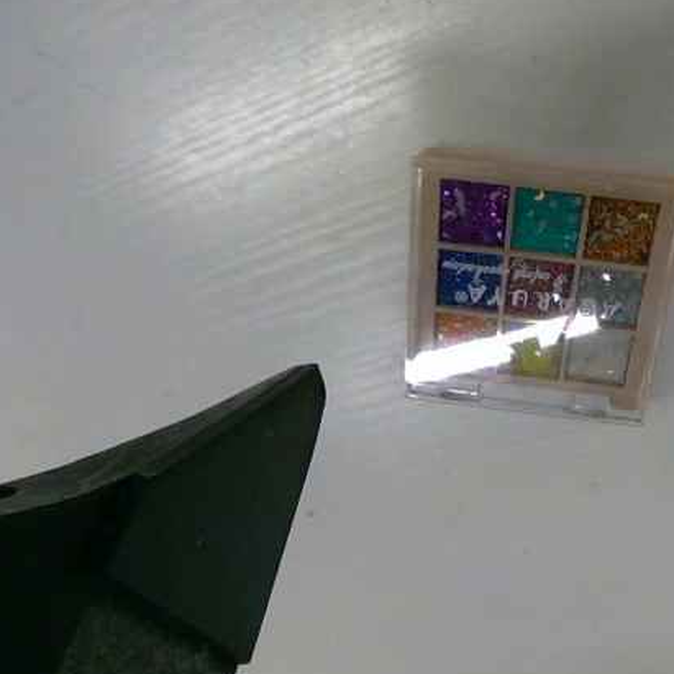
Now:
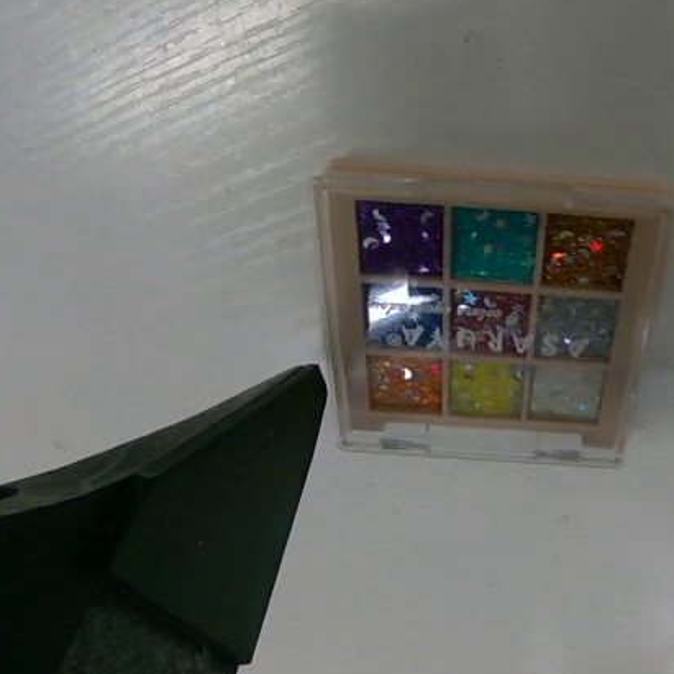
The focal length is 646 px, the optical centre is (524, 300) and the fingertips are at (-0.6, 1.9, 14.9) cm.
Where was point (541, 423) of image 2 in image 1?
[576, 384]
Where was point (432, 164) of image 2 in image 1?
[503, 154]
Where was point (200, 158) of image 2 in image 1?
[322, 147]
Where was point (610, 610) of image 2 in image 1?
[632, 585]
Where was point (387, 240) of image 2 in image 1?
[463, 213]
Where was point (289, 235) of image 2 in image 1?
[383, 212]
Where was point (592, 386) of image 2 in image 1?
[620, 351]
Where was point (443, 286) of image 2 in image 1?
[504, 254]
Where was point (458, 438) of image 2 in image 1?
[505, 394]
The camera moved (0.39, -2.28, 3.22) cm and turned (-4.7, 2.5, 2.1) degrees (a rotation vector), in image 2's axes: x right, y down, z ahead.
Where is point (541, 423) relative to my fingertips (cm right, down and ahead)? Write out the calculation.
In image 1: (576, 384)
Lens distortion: small
With the camera's turn undone = (576, 384) rotated by (4.7, -2.5, -2.1) degrees = (549, 329)
Shift in y = 329 − 423 = -94 px
Pixels from centre = 329 − 300 = 29 px
Depth = (focal length × move down − pixels from centre × move ahead) / shift = (646 × (-2.28) − 29 × 3.22) / (-94) = (-1472.88 − 93.38) / (-94) = -1566.26 / (-94) = 16.7 cm
Right of the camera = (x − centre x) × depth / focal length = (541 − 524) × 16.7 / 646 = 0.4 cm
Down from the camera = (y − centre y) × depth / focal length = (423 − 300) × 16.7 / 646 = 3.2 cm
Offset = (right, down, depth) − fingertips = (0.4, 3.2, 16.7) − (-0.6, 1.9, 14.9) = (1.0, 1.3, 1.8) cm
Between the fingers? no
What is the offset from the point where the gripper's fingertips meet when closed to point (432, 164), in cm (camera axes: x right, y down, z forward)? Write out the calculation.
In image 1: (503, 154)
Lens distortion: small
With the camera's turn undone = (503, 154) rotated by (4.7, -2.5, -2.1) degrees = (467, 98)
Shift in y = 98 − 164 = -66 px
Pixels from centre = 98 − 300 = -202 px
Depth = (focal length × move down − pixels from centre × move ahead) / shift = (646 × (-2.28) − (-202) × 3.22) / (-66) = (-1472.88 − (-650.44)) / (-66) = -822.44 / (-66) = 12.5 cm
Right of the camera = (x − centre x) × depth / focal length = (432 − 524) × 12.5 / 646 = -1.8 cm
Down from the camera = (y − centre y) × depth / focal length = (164 − 300) × 12.5 / 646 = -2.6 cm
Offset = (right, down, depth) − fingertips = (-1.8, -2.6, 12.5) − (-0.6, 1.9, 14.9) = (-1.2, -4.5, -2.4) cm
Between the fingers? no
